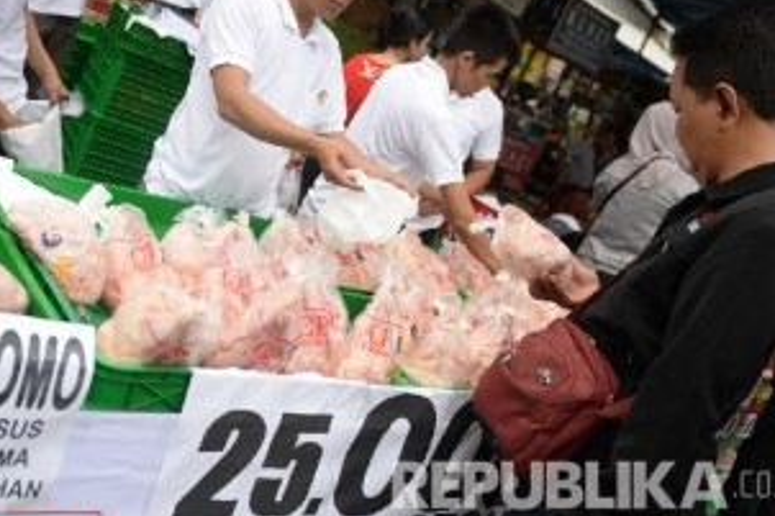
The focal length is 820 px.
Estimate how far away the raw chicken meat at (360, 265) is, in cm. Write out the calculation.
Opposite edges: (361, 244), (361, 291)
Real size ≈ 16.2 cm
Apparent size = 291 - 244 = 47 px
Distance from the camera = focal length · real size / apparent size = 820 · 16.2 / 47 = 282.6 cm
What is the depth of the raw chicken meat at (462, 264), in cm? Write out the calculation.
Opposite edges: (445, 241), (485, 287)
Real size ≈ 25.3 cm
Apparent size = √((485 - 445)² + (287 - 241)²) = 61 px
Distance from the camera = focal length · real size / apparent size = 820 · 25.3 / 61 = 340.1 cm
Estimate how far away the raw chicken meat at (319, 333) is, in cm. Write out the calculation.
Opposite edges: (332, 280), (309, 373)
Real size ≈ 25.6 cm
Apparent size = √((332 - 309)² + (373 - 280)²) = 96 px
Distance from the camera = focal length · real size / apparent size = 820 · 25.6 / 96 = 218.7 cm
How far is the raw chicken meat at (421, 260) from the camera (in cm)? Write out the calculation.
Opposite edges: (400, 233), (453, 291)
Real size ≈ 29.0 cm
Apparent size = √((453 - 400)² + (291 - 233)²) = 79 px
Distance from the camera = focal length · real size / apparent size = 820 · 29.0 / 79 = 301.0 cm
